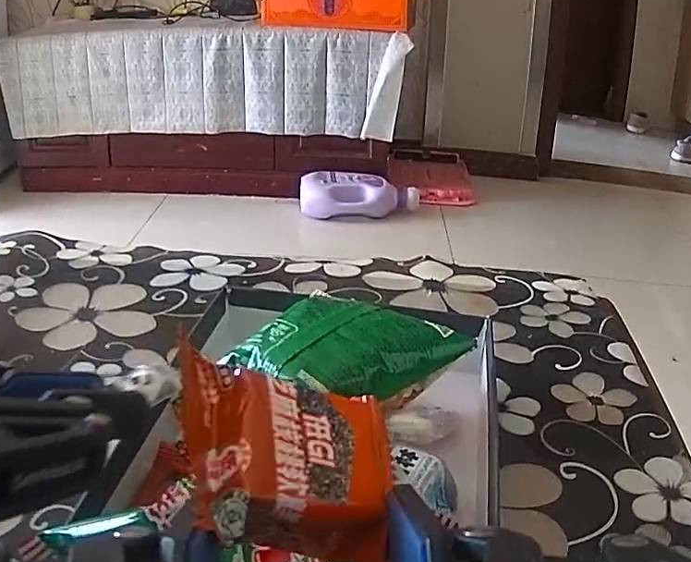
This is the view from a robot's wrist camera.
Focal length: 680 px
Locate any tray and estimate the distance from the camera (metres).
column 487, row 414, 0.35 metres
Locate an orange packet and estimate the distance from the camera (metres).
column 290, row 461, 0.13 metres
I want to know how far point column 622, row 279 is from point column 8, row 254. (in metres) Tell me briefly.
Roughly 1.49 metres in a straight line.
